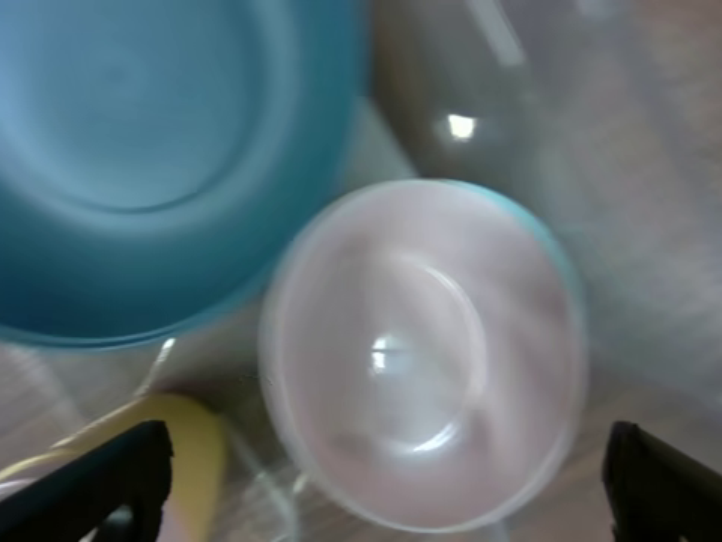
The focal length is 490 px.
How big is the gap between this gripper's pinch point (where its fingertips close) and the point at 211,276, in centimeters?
14.3

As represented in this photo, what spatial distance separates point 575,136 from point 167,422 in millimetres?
239

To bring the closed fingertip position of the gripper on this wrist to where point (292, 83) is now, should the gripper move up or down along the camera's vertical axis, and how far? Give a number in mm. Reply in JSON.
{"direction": "up", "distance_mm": 120}

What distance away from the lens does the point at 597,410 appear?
257 mm

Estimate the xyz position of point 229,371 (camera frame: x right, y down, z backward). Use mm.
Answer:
(-67, 51, -253)

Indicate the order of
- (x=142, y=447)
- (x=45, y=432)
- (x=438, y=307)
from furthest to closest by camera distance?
(x=45, y=432), (x=438, y=307), (x=142, y=447)

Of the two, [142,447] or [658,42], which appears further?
[658,42]

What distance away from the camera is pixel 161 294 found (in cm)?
21.7

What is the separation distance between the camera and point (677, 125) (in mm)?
242

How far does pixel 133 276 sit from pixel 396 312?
0.396 feet

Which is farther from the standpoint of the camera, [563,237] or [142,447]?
[563,237]

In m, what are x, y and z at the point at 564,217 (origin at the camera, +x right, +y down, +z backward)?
(0.106, -0.028, -0.246)

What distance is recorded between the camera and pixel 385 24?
237 millimetres

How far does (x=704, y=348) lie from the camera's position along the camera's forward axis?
0.833 feet

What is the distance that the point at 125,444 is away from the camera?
8.4 centimetres

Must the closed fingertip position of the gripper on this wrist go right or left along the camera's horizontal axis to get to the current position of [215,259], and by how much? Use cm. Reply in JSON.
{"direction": "left", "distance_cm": 6.9}

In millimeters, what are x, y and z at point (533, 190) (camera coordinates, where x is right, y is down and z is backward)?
(88, -41, -245)

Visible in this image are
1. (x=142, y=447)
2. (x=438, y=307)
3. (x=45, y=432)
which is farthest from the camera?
(x=45, y=432)

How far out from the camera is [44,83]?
0.778 feet

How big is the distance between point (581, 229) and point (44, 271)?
0.257m

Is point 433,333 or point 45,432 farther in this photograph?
point 45,432

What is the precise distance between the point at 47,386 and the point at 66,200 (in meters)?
0.094

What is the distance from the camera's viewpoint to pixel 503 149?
243mm

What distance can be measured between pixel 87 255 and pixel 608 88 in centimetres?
26.6

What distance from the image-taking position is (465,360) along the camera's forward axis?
0.753ft

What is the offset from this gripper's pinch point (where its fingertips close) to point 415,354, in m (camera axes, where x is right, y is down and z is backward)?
(0.021, 0.006, -0.137)

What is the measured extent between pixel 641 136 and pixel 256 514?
0.283 m
